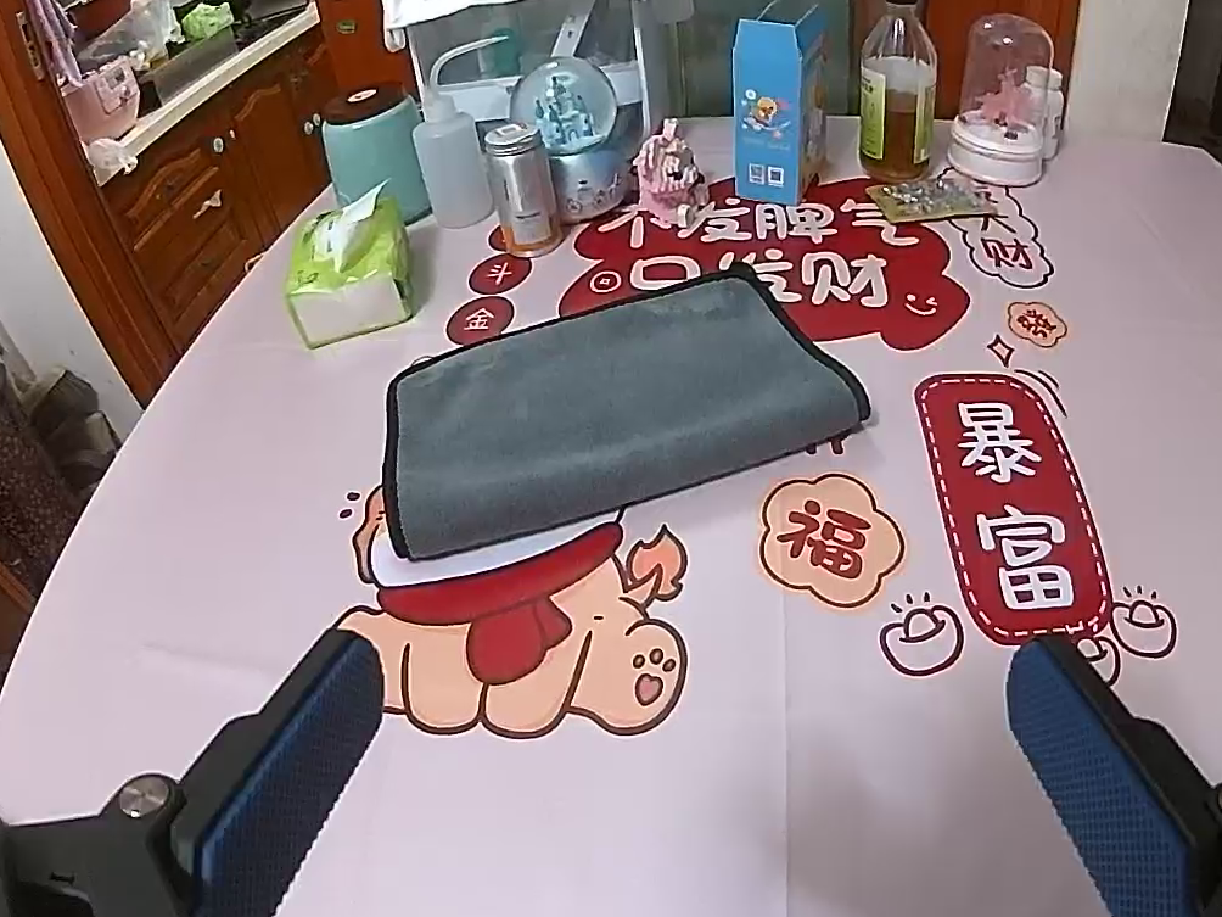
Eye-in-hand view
Q1. Is the tissue pack closer to the image's right edge than to its left edge?
A1. no

Q2. With x counting up from the image's left edge, would assigning the snow globe's x to the tissue pack by mistake give an x that is too small or too large?
A2. too large

Q3. Turning the camera which way, right or left, would succeed in moving the teal canister toward the centre of the frame?
A3. left

Q4. If the picture were mirrored horizontally, on which side of the snow globe would the teal canister show up, left or right?
A4. right

Q5. Picture a shutter sliding down over the image from the top. Which gets covered first: the snow globe or the tissue pack?
A5. the snow globe

